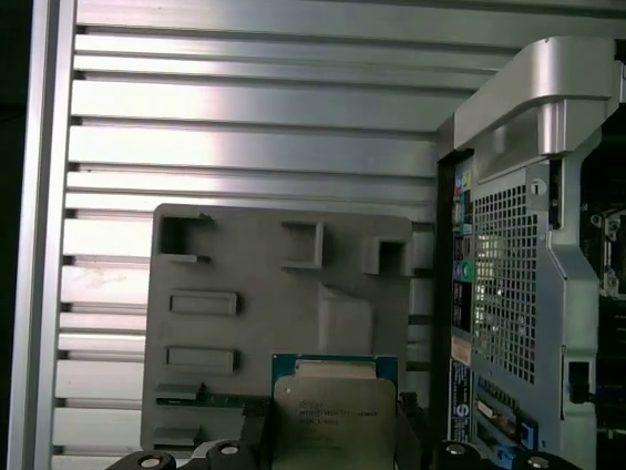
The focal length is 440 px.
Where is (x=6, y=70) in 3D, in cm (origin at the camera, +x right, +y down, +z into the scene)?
(-83.2, -44.6, 117.6)

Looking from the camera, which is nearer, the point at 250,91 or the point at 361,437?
the point at 361,437

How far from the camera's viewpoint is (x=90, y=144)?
373 mm

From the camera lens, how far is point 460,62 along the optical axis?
389 mm

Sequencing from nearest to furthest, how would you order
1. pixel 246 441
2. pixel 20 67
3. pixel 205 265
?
1. pixel 246 441
2. pixel 205 265
3. pixel 20 67

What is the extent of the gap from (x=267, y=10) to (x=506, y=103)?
23.6cm

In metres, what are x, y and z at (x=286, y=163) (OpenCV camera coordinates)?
(-0.023, -0.061, 0.379)

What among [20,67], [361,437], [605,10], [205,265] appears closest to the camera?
[361,437]

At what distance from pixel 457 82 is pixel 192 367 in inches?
13.01

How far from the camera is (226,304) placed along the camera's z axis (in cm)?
35.4

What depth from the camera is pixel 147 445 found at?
1.162ft

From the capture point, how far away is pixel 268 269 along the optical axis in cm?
36.7

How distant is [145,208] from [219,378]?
156 mm

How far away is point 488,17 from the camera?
392 millimetres

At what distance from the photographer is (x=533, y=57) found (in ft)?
0.730

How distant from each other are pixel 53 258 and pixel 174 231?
0.110 metres

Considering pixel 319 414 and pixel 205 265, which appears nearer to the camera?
pixel 319 414

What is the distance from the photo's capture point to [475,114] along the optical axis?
0.291 m

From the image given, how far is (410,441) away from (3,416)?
141.6cm

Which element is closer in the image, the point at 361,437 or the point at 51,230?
the point at 361,437

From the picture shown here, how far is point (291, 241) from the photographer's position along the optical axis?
36.9 centimetres

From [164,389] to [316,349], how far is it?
12.5cm

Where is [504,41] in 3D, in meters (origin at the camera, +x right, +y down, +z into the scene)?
(0.170, -0.171, 0.392)
